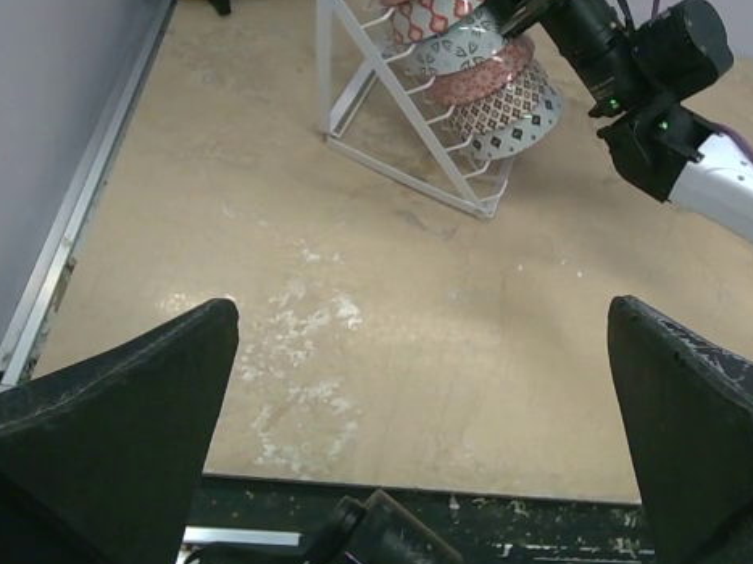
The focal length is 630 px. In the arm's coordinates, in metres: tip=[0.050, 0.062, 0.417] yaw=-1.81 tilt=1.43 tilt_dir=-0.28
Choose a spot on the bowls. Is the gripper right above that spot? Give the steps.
Bowls: pixel (465, 39)
Going straight down, the gripper lands at: (271, 528)
Gap right in the image ≈ 0.092 m
Gap up in the image ≈ 0.363 m
Image right, in the arm's axes = (cos(yaw), sin(yaw)) = (cos(-1.81), sin(-1.81)) = (-0.237, -0.972)
Image up, in the arm's axes = (-sin(yaw), cos(yaw)) = (0.972, -0.237)
Move = gap right × image right + gap up × image up = 0.092 × (-0.237, -0.972) + 0.363 × (0.972, -0.237) = (0.331, -0.175) m
New position = tip + move = (0.050, 0.062) + (0.331, -0.175) = (0.381, -0.113) m
Distance to move = √(0.331² + (-0.175)²) = 0.374 m
Lined up (within 0.02 m)? 0.374 ≥ 0.02, so no
